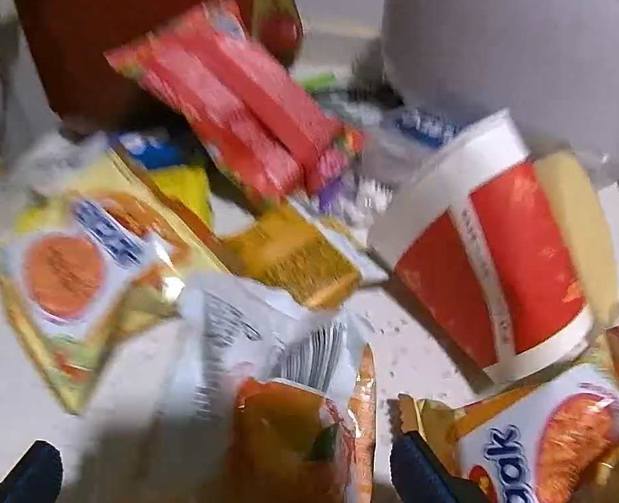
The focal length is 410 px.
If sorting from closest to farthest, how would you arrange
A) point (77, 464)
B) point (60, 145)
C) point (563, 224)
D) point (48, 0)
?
point (77, 464) < point (563, 224) < point (48, 0) < point (60, 145)

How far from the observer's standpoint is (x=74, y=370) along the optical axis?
0.13 m

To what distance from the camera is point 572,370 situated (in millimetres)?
100

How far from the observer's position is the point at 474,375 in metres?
0.16

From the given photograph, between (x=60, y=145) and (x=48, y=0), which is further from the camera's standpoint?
(x=60, y=145)

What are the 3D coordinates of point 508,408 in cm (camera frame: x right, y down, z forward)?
(6.2, 4.3, 10.6)

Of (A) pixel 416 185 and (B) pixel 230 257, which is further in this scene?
(B) pixel 230 257

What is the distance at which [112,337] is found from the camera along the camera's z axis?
0.14 m

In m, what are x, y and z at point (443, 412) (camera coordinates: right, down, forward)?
(0.049, 0.053, 0.130)

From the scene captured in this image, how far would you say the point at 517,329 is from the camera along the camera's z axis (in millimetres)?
130

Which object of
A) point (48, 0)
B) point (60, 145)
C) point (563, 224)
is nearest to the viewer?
point (563, 224)

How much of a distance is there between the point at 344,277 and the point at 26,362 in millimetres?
146

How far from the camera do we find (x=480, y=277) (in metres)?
0.14

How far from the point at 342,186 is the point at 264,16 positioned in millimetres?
120

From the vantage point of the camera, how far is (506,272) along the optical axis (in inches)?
5.09

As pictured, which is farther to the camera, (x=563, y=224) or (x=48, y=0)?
(x=48, y=0)

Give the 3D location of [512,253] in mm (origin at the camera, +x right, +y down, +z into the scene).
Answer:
(69, -2, 128)

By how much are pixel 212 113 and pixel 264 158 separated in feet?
0.11

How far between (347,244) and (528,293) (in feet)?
0.29

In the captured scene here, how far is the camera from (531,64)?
177 millimetres

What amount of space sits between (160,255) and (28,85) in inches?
20.55

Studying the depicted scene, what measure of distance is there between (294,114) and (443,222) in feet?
0.33

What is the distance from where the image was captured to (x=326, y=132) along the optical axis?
0.21 m
